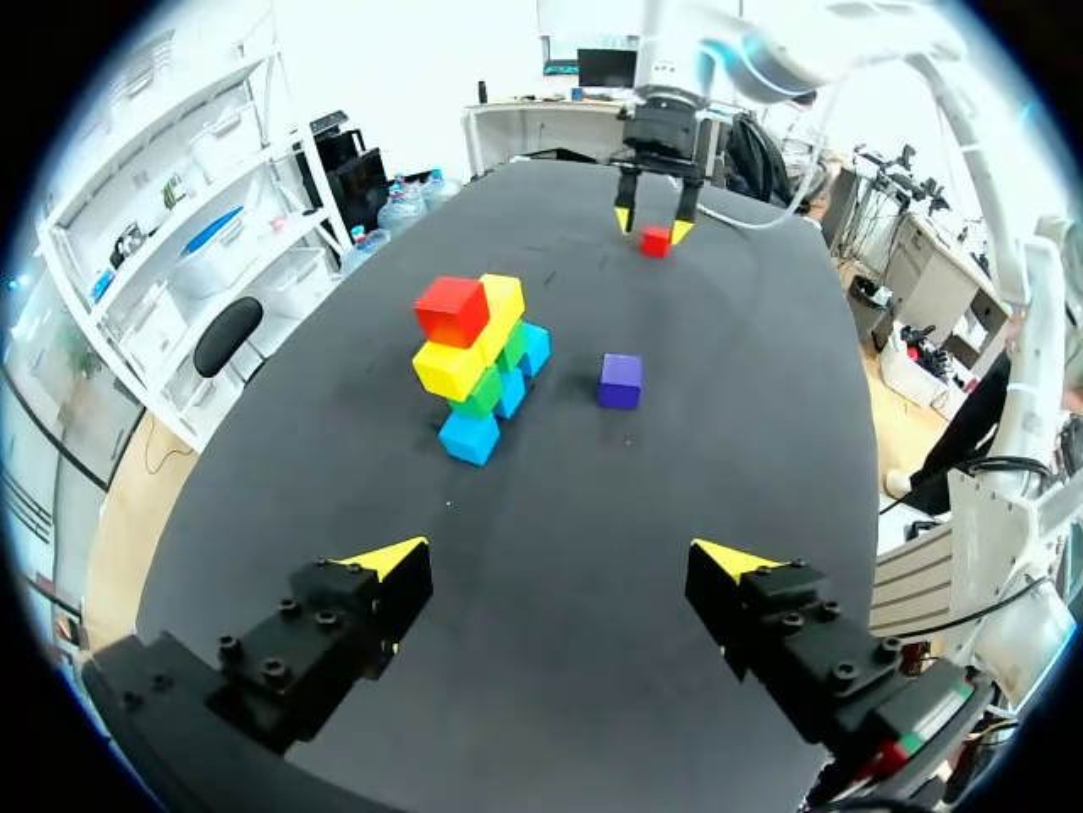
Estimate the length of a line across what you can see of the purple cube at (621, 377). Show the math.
Real size ≈ 4.2 cm
Edge pixels: (617, 409), (624, 355)
Size in pixels = √((624 − 617)² + (409 − 355)²) = 54 px
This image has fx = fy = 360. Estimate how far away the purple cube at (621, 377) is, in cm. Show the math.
Distance = focal length × real size ÷ size in pixels = 360 × 4.2 ÷ 54 = 28.0 cm
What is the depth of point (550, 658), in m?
0.180
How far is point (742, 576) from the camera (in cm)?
7.1
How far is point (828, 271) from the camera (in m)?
0.411
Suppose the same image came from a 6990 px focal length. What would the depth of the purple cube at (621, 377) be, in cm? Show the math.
Distance = focal length × real size ÷ size in pixels = 6990 × 4.2 ÷ 54 = 543.7 cm
